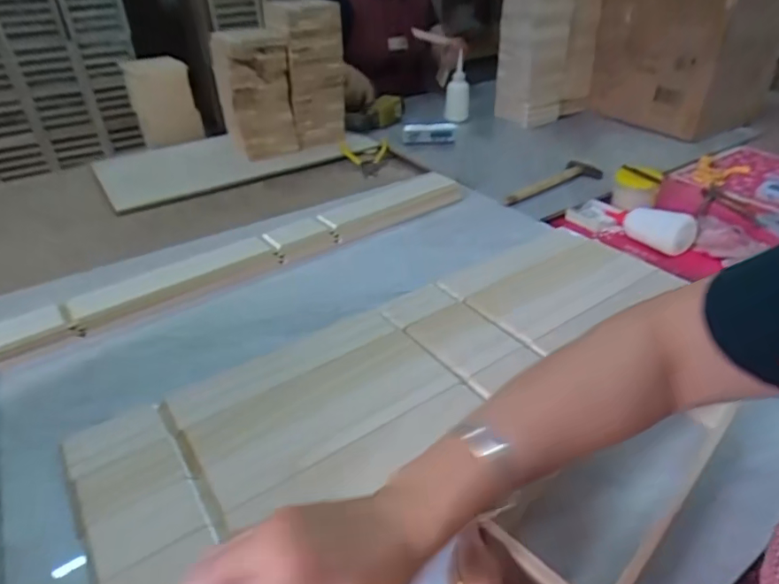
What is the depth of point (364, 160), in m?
1.172
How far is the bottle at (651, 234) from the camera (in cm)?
84.6
